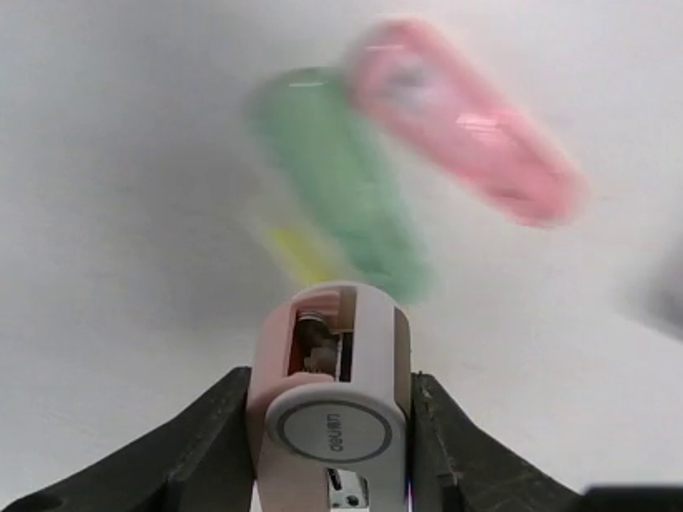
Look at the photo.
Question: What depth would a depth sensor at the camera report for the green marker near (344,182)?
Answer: The scene depth at the green marker near (344,182) is 19.9 cm.

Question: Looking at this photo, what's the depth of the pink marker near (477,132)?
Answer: The scene depth at the pink marker near (477,132) is 20.7 cm.

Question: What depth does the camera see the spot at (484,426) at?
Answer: The spot at (484,426) sits 27.8 cm from the camera.

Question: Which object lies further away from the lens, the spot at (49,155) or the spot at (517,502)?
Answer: Comparing the spot at (517,502) and the spot at (49,155), the more distant object is the spot at (49,155).

